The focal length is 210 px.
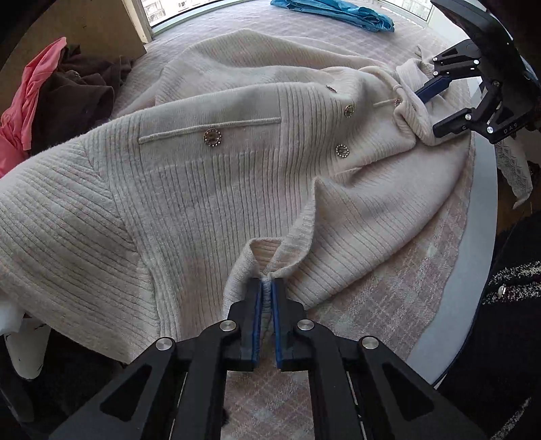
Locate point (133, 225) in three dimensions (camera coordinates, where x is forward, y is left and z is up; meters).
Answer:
(0.102, 0.077, 0.002)

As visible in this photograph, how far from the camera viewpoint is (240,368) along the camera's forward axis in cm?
6.3

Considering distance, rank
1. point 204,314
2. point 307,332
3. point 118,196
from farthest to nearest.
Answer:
point 204,314
point 118,196
point 307,332

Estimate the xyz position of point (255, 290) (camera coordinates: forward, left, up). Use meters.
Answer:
(0.102, 0.006, -0.031)

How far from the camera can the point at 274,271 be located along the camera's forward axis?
11.6 cm

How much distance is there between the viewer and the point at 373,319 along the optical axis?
4.95 inches

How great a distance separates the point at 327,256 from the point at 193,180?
92 millimetres

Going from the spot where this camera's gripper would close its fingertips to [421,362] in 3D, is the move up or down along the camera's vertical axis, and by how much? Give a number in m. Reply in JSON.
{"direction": "down", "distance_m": 0.077}

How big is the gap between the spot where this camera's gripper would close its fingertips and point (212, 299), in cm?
3.7

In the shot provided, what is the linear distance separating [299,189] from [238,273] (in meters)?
0.065

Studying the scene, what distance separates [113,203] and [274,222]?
0.099 m

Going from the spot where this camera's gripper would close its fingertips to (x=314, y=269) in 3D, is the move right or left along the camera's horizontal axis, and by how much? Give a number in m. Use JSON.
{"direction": "right", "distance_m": 0.029}

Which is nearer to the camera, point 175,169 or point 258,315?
point 258,315

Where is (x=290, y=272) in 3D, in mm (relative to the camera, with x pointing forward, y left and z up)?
(115, -13, -25)

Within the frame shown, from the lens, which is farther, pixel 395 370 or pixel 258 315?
pixel 258 315

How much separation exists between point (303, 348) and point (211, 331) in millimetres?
35

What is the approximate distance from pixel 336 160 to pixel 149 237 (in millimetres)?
132

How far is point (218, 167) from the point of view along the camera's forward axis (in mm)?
117

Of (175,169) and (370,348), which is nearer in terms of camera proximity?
(370,348)

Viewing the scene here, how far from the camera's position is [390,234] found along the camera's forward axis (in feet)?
0.417

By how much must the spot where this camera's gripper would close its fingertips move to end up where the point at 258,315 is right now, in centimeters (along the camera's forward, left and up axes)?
(-4.4, 0.4, -0.4)

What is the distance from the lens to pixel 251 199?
0.410ft

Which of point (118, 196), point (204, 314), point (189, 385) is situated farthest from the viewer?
point (204, 314)

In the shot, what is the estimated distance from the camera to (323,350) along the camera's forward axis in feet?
0.198

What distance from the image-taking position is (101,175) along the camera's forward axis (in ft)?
0.311

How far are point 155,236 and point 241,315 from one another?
0.066 m

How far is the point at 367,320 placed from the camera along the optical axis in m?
0.126
